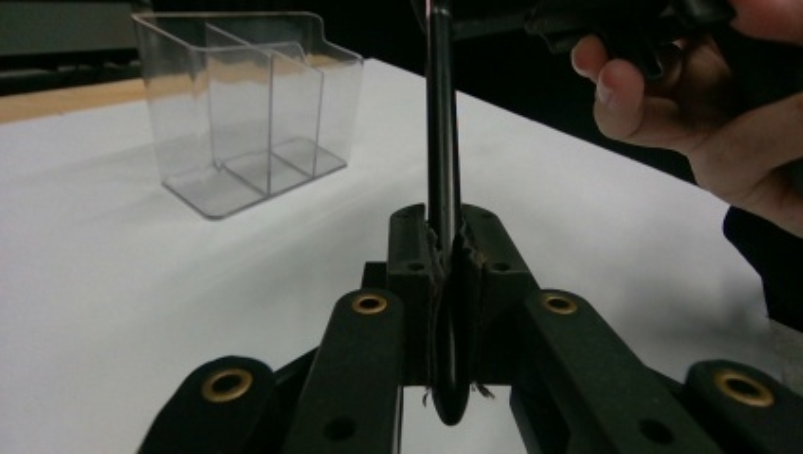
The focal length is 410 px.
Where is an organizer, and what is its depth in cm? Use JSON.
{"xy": [252, 86], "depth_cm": 22.1}
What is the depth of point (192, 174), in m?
0.238
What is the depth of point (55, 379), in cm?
15.6
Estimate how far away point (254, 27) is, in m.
0.267
